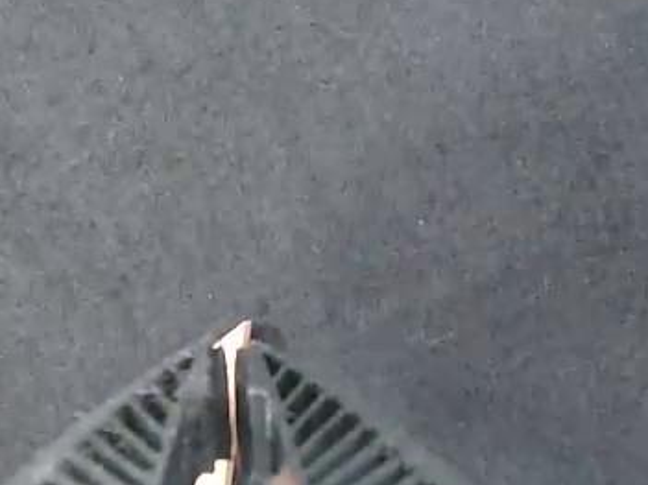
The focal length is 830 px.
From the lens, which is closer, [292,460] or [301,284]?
[292,460]

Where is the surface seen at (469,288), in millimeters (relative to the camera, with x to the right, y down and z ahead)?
(27, 9, 153)

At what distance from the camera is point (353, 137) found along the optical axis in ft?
0.529

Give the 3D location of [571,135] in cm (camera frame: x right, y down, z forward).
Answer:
(4.6, -2.0, 15.5)

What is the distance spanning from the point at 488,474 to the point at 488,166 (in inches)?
2.22

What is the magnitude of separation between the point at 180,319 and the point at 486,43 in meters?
0.079

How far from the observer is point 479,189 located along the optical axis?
0.156 m

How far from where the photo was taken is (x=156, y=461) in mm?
100

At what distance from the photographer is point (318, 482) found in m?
0.101

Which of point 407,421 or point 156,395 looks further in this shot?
point 407,421

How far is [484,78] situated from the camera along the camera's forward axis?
0.521ft

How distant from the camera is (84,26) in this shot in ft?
0.570

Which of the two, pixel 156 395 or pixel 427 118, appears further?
pixel 427 118

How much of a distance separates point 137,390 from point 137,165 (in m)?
0.066

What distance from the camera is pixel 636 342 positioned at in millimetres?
147

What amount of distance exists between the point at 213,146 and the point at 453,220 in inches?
1.94

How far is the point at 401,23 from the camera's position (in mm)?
163

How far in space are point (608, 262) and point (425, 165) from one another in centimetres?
3.8

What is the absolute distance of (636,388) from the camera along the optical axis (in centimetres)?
14.6

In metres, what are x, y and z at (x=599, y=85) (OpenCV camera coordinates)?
(0.051, -0.029, 0.155)

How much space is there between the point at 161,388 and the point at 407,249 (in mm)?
59
